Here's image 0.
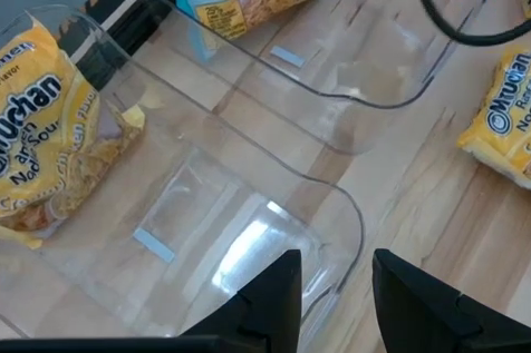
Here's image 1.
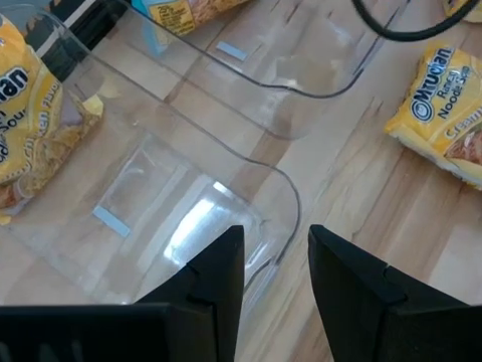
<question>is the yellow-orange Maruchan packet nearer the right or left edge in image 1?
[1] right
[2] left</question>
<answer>2</answer>
